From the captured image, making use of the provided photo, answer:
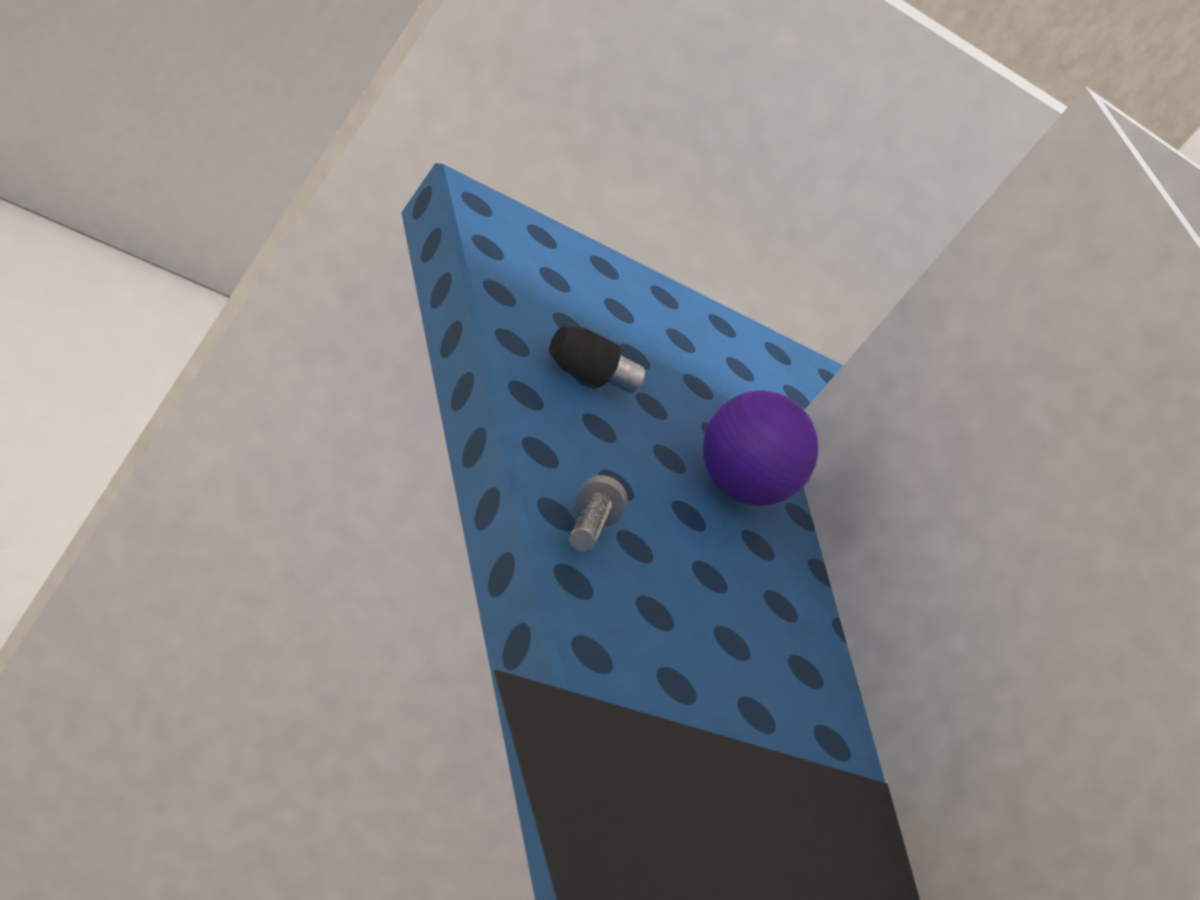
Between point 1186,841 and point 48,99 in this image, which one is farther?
point 48,99

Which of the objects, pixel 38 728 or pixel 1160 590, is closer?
pixel 1160 590

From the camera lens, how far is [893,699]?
575mm

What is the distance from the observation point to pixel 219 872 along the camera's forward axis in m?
1.04

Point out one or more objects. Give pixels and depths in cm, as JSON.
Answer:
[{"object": "ball", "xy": [760, 447], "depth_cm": 61.6}, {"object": "bolt", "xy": [597, 510], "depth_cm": 55.2}]

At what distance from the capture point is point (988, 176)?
2.756 ft

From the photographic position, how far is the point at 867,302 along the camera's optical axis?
87.3 cm

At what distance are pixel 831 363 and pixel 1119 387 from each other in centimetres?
25.7

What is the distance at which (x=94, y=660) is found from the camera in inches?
36.40

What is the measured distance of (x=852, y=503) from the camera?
64.9 centimetres

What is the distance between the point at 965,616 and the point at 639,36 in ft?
1.03

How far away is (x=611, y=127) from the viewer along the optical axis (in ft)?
2.58

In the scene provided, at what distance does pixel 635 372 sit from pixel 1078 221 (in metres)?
0.16

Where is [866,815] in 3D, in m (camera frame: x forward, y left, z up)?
(0.536, -0.078, -0.107)

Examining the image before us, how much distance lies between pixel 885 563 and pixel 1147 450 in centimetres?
11.5

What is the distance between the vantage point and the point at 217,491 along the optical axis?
872mm

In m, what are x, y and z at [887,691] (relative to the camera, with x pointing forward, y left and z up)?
(0.579, -0.091, -0.076)

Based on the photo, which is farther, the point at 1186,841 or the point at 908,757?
the point at 908,757
